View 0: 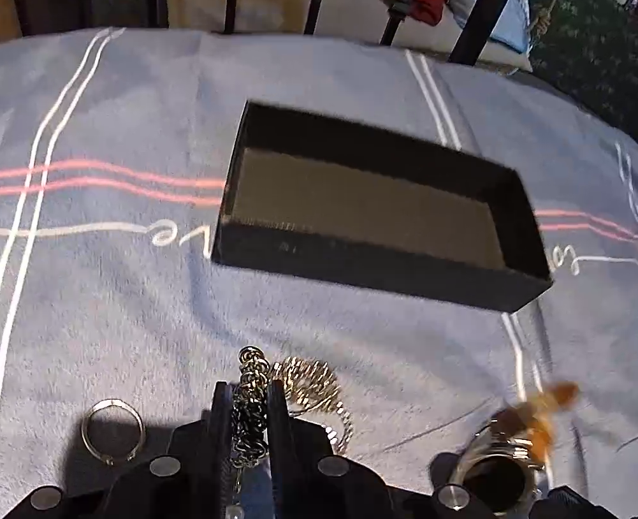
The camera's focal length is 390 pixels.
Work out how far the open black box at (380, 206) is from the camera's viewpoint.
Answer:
Approximately 25.4cm
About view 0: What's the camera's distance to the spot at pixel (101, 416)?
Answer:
Approximately 14.5cm
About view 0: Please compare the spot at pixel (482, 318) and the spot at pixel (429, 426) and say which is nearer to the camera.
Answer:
The spot at pixel (429, 426)
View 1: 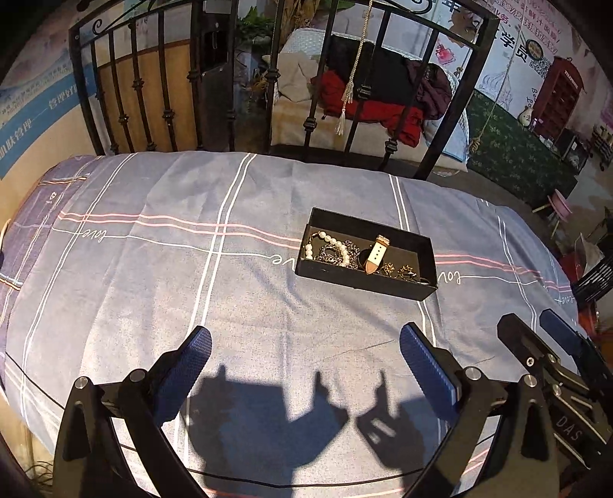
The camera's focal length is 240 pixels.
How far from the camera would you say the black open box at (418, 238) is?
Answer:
Approximately 34.6cm
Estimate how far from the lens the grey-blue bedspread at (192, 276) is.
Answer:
Approximately 28.5cm
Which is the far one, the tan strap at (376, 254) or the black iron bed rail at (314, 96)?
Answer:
The black iron bed rail
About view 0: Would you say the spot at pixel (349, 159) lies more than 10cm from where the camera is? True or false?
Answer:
True
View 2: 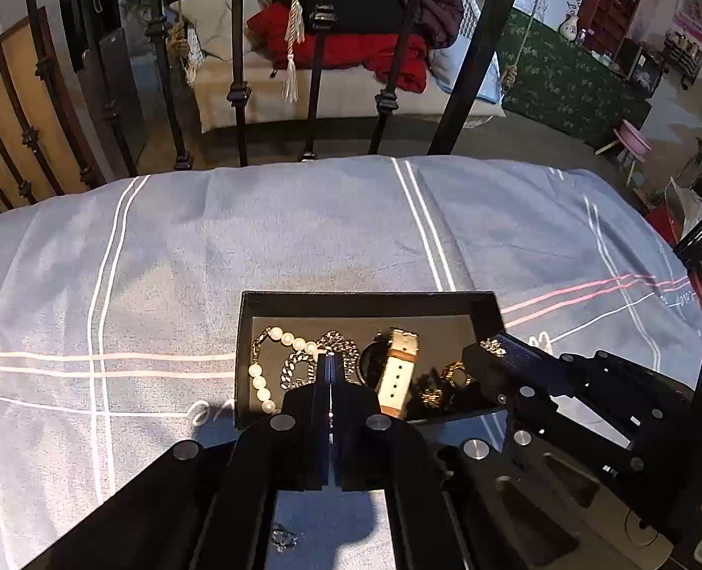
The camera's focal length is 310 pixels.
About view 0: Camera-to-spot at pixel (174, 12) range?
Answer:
Approximately 78.3cm
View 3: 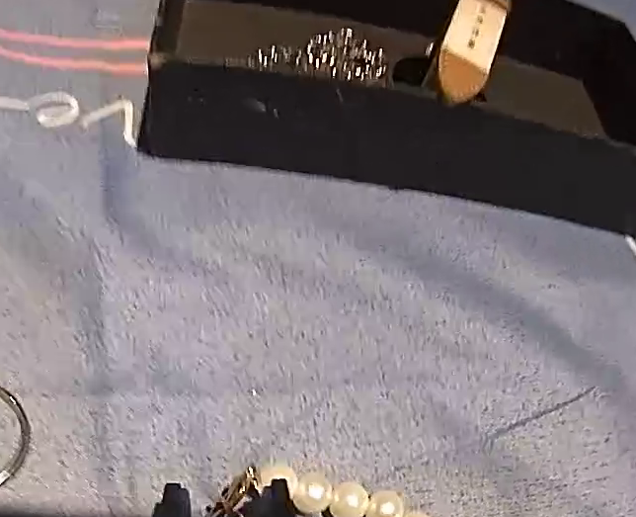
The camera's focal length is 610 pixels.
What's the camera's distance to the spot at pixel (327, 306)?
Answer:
Approximately 16.9cm
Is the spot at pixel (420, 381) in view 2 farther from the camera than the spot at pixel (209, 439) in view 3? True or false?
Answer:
True
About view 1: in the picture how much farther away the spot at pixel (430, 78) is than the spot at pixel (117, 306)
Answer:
Approximately 71.1cm
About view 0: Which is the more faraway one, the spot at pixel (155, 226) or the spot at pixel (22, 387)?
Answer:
The spot at pixel (155, 226)
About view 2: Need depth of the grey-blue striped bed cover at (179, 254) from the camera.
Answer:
Approximately 23.7cm
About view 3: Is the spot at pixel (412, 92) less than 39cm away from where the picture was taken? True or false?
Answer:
True
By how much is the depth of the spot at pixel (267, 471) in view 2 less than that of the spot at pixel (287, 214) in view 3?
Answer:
12.4cm
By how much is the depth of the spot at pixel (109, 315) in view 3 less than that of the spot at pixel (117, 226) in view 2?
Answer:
8.8cm
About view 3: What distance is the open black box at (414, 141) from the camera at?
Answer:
Approximately 18.4cm
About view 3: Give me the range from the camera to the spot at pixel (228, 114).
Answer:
Approximately 17.3cm
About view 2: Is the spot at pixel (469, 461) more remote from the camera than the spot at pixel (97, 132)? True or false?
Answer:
False
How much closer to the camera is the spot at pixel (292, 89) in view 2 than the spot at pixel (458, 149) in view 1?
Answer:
56.4cm
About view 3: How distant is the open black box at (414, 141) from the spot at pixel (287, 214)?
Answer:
Approximately 4.5cm
